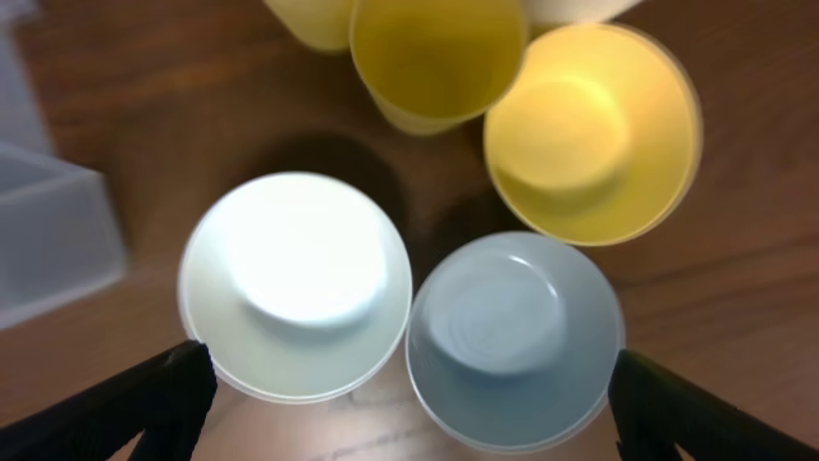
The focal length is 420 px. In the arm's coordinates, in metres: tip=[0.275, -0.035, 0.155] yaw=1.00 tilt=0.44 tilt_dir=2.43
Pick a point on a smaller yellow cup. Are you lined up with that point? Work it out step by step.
Smaller yellow cup: at (453, 30)
Spot straight below the gripper: (389, 289)
Offset right in the image ≈ 0.027 m
Offset up in the image ≈ 0.129 m
Image right, in the arm's axes = (cos(yaw), sin(yaw)) = (cos(1.00), sin(1.00)) = (0.540, 0.841)
Image up, in the arm's axes = (-sin(yaw), cos(yaw)) = (-0.841, 0.540)
Move = offset right * image right + offset up * image up = 0.027 * (0.540, 0.841) + 0.129 * (-0.841, 0.540) = (-0.094, 0.092) m
New position = tip + move = (0.275, -0.035) + (-0.094, 0.092) = (0.181, 0.057) m
Length of the move = sqrt((-0.094)^2 + 0.092^2) = 0.132 m
Lined up (within 0.02 m)? 0.132 >= 0.02, so no
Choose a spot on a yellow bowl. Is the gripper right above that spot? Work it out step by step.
Yellow bowl: at (593, 135)
Spot straight below the gripper: (389, 289)
Offset right in the image ≈ 0.130 m
Offset up in the image ≈ 0.098 m
Image right, in the arm's axes = (cos(yaw), sin(yaw)) = (cos(1.00), sin(1.00)) = (0.540, 0.841)
Image up, in the arm's axes = (-sin(yaw), cos(yaw)) = (-0.841, 0.540)
Move = offset right * image right + offset up * image up = 0.130 * (0.540, 0.841) + 0.098 * (-0.841, 0.540) = (-0.012, 0.162) m
New position = tip + move = (0.275, -0.035) + (-0.012, 0.162) = (0.263, 0.127) m
Length of the move = sqrt((-0.012)^2 + 0.162^2) = 0.162 m
Lined up (within 0.02 m)? 0.162 >= 0.02, so no
